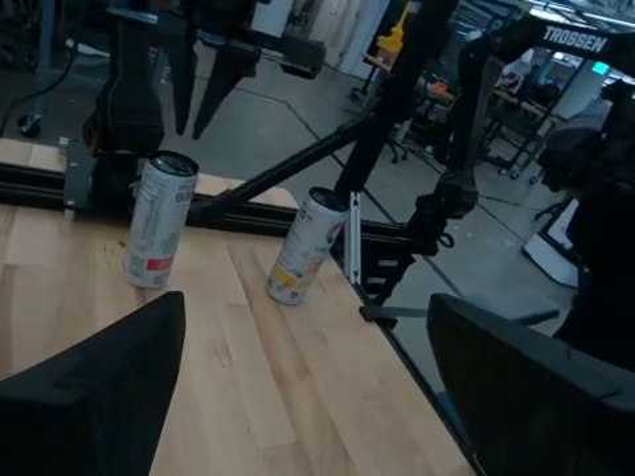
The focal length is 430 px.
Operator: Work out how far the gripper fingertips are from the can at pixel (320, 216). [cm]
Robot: 41cm
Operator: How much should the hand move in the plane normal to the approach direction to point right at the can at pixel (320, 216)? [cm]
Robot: right: 4cm, down: 9cm
